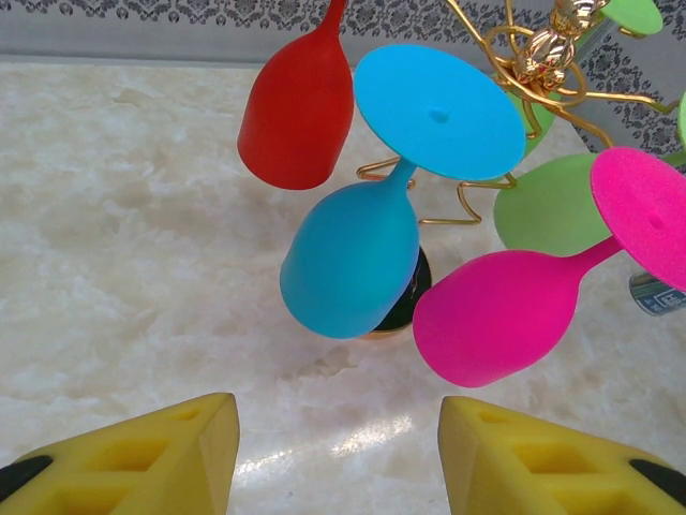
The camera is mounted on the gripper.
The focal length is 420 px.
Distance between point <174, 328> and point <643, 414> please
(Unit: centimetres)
56.2 cm.
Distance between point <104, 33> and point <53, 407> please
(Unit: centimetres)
44.8 cm.
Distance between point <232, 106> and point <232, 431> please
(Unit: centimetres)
53.0 cm.
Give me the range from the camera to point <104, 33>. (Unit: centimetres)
52.4 cm.
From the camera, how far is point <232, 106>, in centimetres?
54.9 cm.
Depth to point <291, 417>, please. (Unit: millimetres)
394 mm.
